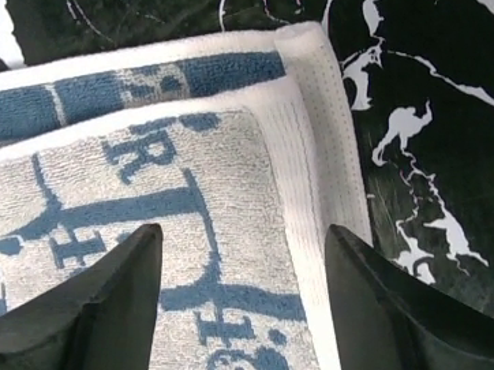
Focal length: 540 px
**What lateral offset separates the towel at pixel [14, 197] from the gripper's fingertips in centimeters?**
left 8.9 centimetres

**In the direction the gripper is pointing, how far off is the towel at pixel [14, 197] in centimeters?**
about 4.4 centimetres

